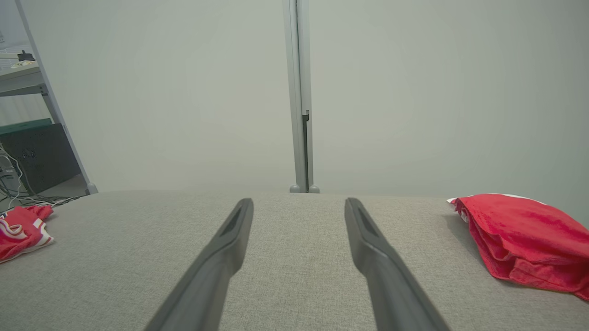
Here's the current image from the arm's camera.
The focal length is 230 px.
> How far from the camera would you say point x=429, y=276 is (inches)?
I'd say 9.7 inches.
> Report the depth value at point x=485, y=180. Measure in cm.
Somewhere near 70.5 centimeters.
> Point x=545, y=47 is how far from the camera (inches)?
Close to 21.2 inches.
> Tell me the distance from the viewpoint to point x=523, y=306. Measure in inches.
That's 8.1 inches.
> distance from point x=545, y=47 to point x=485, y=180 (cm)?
They're about 37.8 centimeters apart.
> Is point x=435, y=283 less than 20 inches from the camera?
Yes.
